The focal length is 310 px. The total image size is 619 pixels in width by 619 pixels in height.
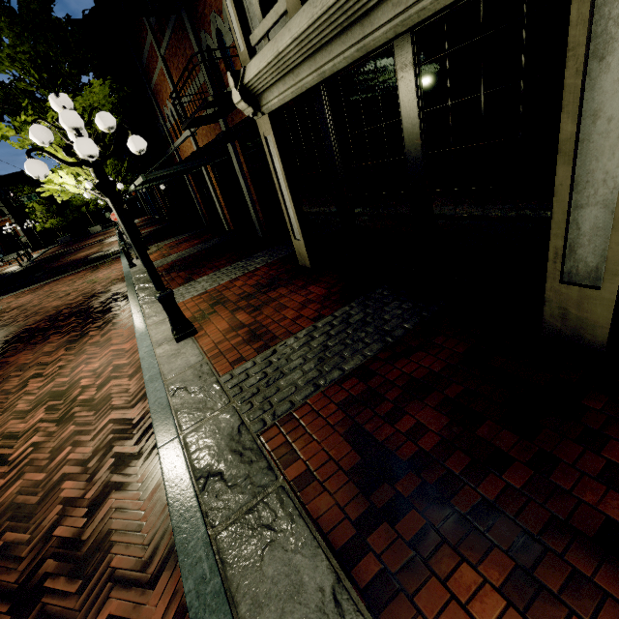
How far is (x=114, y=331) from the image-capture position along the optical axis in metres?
7.06

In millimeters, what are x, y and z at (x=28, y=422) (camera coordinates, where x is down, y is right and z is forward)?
(1692, -4220, 4648)

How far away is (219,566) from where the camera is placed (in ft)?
6.94

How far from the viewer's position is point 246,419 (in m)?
3.28

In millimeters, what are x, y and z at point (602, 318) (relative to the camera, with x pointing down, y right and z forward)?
(80, 2557, 2705)

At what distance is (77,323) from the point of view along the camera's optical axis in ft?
27.3

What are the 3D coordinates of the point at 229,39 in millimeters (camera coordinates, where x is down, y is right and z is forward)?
(-6462, -1907, 7398)

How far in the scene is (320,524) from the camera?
2195 mm

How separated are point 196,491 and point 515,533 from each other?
2.37 m

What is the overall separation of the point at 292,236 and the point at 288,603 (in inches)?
240

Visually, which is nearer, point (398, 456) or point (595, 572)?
point (595, 572)

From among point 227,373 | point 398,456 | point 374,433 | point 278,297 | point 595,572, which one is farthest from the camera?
point 278,297

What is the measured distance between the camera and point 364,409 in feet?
9.85

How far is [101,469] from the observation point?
134 inches

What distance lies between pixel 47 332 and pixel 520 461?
1057 cm

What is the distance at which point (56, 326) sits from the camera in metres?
8.63

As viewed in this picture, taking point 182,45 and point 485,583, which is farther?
point 182,45

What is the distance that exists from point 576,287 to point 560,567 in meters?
2.17

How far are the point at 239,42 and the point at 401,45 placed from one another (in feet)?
11.6

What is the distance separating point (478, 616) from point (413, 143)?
3.99m

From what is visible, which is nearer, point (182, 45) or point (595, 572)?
point (595, 572)

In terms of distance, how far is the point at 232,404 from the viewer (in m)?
3.54

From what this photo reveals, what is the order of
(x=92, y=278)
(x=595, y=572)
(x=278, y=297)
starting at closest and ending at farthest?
(x=595, y=572) → (x=278, y=297) → (x=92, y=278)
